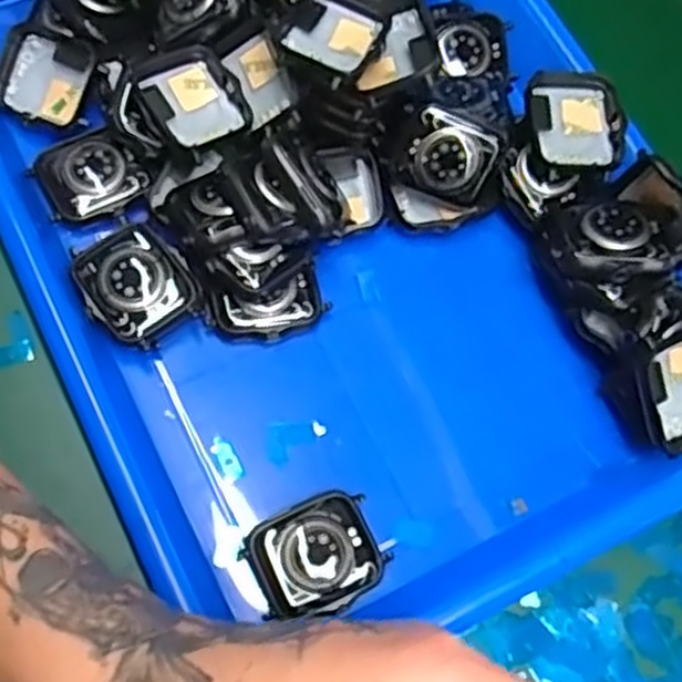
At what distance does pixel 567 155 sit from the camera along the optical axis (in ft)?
1.115

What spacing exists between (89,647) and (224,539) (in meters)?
0.100

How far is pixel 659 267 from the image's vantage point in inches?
12.51

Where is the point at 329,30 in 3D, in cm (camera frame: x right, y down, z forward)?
(-0.5, -12.2, 32.9)

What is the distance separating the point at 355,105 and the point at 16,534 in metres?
0.202

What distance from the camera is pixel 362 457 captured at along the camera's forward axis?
315 millimetres

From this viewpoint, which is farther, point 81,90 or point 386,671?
point 81,90

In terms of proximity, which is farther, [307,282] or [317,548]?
[307,282]

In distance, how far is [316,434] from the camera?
31.5 cm

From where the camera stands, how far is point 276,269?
0.317 metres

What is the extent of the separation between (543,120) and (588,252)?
62 millimetres

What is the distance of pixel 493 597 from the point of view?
284 millimetres

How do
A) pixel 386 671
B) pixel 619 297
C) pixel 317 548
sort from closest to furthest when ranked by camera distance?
pixel 386 671
pixel 317 548
pixel 619 297

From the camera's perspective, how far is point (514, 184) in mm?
345

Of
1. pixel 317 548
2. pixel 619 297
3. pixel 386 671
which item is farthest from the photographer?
pixel 619 297

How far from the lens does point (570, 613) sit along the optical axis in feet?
1.019

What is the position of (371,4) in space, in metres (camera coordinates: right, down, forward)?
(0.012, -0.134, 0.336)

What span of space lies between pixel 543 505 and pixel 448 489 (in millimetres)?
36

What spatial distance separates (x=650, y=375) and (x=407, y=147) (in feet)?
0.415

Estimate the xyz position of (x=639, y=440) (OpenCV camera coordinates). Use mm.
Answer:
(114, 38, 329)

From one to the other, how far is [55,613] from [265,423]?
0.126 meters

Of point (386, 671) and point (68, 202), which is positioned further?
point (68, 202)

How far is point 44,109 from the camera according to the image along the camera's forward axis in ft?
1.111
